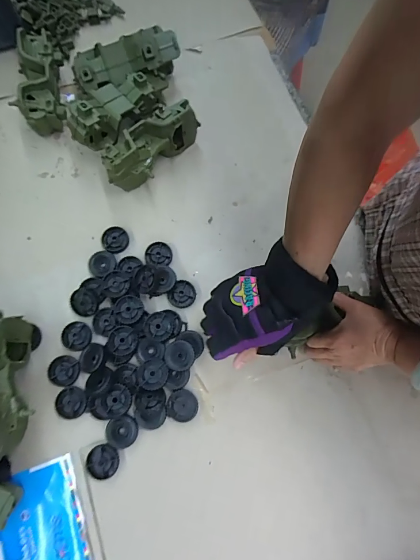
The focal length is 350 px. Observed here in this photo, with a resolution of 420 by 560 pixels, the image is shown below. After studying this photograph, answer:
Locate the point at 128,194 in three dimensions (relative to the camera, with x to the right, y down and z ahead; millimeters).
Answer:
(-142, -149, 601)

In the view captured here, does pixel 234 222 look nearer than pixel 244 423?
No

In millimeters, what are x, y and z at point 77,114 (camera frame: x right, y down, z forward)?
(-209, -261, 545)

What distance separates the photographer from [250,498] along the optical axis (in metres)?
0.476

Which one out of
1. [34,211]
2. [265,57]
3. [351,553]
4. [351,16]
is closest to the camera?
[351,553]

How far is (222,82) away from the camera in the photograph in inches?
26.48

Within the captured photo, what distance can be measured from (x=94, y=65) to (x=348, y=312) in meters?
0.586

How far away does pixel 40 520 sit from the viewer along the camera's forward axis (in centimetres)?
47.3

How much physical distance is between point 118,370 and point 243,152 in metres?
0.433

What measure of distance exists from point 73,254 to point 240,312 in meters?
0.308

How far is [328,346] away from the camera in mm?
472

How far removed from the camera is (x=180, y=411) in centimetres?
49.7

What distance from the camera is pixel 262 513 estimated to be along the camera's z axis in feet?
1.542

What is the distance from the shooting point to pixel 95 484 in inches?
18.82

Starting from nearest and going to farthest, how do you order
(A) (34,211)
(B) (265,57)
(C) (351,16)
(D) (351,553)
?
(D) (351,553), (A) (34,211), (B) (265,57), (C) (351,16)

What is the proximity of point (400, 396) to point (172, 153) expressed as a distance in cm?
54.2

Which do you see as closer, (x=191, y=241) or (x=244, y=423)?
(x=244, y=423)

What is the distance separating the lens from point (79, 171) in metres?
0.622

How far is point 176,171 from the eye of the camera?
0.621 meters

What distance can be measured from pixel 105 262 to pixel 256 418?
334 millimetres

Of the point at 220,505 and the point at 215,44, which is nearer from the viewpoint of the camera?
the point at 220,505

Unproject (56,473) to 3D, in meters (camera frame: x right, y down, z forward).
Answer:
(-0.214, 0.270, 0.485)

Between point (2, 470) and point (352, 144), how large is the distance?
0.552 metres
